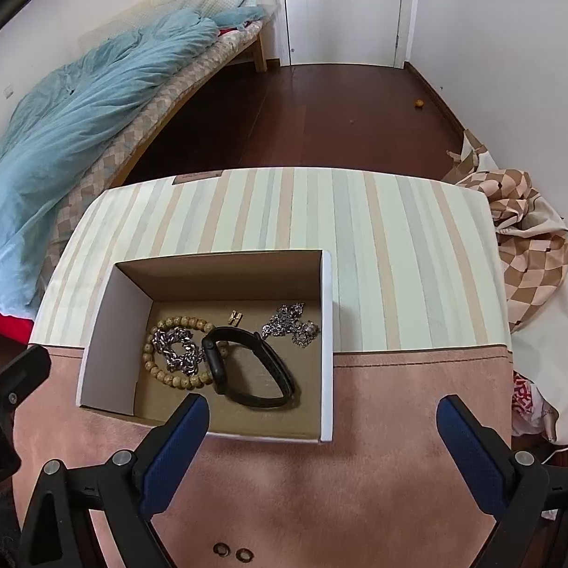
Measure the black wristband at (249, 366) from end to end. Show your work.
Physical size ≈ 6.4 cm
Endpoints: (237, 327), (262, 408)
Apparent size = sqrt((262 - 237)^2 + (408 - 327)^2) = 85 px
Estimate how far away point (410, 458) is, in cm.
19.5
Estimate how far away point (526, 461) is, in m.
0.060
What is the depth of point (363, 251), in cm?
26.9
